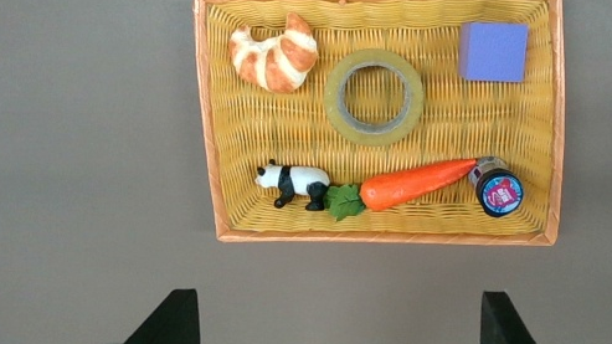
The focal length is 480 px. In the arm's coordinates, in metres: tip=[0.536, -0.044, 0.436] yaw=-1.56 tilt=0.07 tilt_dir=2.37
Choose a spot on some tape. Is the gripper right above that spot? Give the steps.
Tape: pixel (364, 133)
Where the gripper would land: (377, 145)
Error right in the picture ≈ -0.016 m
Error up in the picture ≈ 0.014 m
Picture right, in the arm's axes = (cos(yaw), sin(yaw)) = (cos(-1.56), sin(-1.56)) = (0.011, -1.000)
Picture up, in the arm's axes = (-sin(yaw), cos(yaw)) = (1.000, 0.011)
Move = error right × picture right + error up × picture up = -0.016 × (0.011, -1.000) + 0.014 × (1.000, 0.011) = (0.014, 0.016) m
Target = tip + move = (0.536, -0.044) + (0.014, 0.016) = (0.550, -0.028) m
Length of the move = √(0.014² + 0.016²) = 0.021 m
Lined up (within 0.02 m)? 0.021 ≥ 0.02, so no
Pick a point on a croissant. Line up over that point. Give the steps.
Croissant: pixel (276, 63)
Where the gripper would land: (377, 145)
Error right in the picture ≈ -0.112 m
Error up in the picture ≈ 0.095 m
Picture right, in the arm's axes = (cos(yaw), sin(yaw)) = (cos(-1.56), sin(-1.56)) = (0.011, -1.000)
Picture up, in the arm's axes = (-sin(yaw), cos(yaw)) = (1.000, 0.011)
Move = error right × picture right + error up × picture up = -0.112 × (0.011, -1.000) + 0.095 × (1.000, 0.011) = (0.094, 0.113) m
Target = tip + move = (0.536, -0.044) + (0.094, 0.113) = (0.630, 0.069) m
Length of the move = √(0.094² + 0.113²) = 0.147 m
Lined up before moving (within 0.02 m)? 0.147 ≥ 0.02, so no
